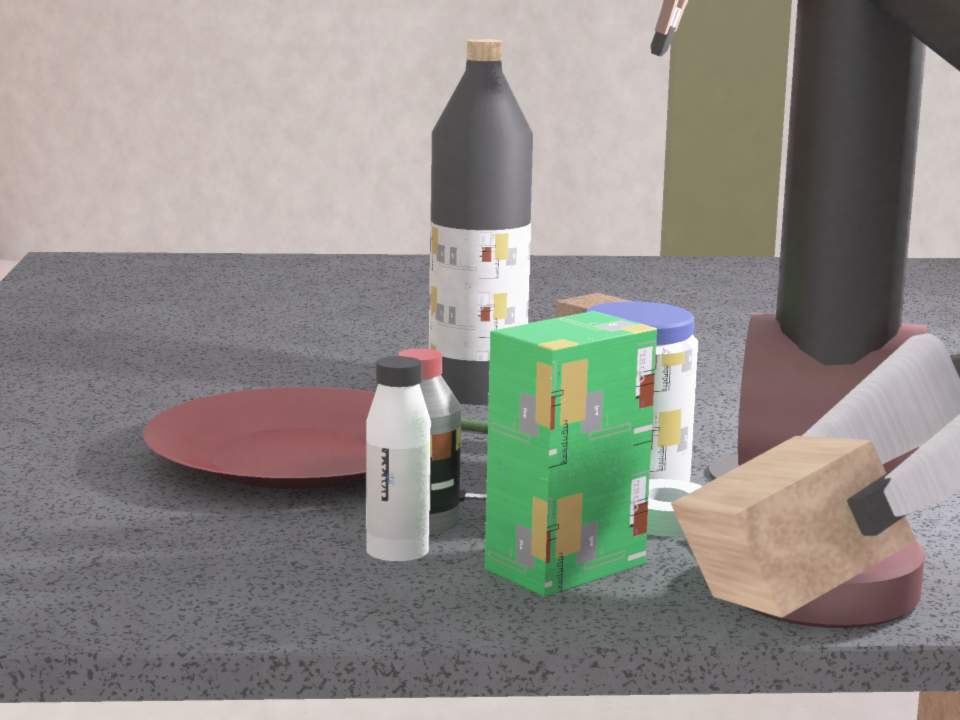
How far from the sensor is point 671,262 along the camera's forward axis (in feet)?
6.839

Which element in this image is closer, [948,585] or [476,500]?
[948,585]

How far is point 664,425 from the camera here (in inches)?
47.98

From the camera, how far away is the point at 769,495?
1.628ft

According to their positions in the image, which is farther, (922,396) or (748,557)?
(922,396)

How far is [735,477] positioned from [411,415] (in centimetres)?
56.5

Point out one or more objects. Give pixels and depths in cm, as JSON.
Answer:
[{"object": "bottle", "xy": [398, 463], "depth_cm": 109.0}, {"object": "block", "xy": [787, 524], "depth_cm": 49.7}]

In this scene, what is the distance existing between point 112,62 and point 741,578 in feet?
16.362

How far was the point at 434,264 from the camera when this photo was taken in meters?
1.456

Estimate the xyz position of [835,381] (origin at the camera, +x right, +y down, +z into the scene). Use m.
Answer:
(0.212, 0.013, 0.996)

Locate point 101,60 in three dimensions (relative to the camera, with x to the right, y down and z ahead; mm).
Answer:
(-1190, -942, 5253)

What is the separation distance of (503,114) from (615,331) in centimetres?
40.8

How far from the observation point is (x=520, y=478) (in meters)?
1.054

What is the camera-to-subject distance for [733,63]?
268.5cm

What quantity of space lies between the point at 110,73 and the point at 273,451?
4179 millimetres

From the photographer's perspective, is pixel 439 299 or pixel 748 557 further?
pixel 439 299

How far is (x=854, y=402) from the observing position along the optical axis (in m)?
0.587

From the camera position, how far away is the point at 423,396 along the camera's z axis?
44.80 inches
